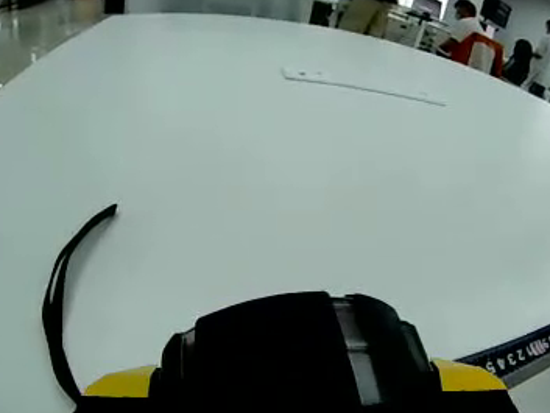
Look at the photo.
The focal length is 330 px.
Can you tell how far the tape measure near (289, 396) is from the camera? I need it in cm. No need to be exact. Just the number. 6
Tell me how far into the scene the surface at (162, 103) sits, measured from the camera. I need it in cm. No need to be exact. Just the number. 34
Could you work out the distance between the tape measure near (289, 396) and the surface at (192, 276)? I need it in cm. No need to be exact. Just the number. 13
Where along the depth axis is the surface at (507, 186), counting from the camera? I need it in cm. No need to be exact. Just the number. 31
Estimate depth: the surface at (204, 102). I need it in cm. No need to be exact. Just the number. 35
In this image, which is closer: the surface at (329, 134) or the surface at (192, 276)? surface at (192, 276)
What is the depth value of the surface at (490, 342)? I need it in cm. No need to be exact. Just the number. 16
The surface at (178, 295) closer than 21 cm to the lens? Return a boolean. true
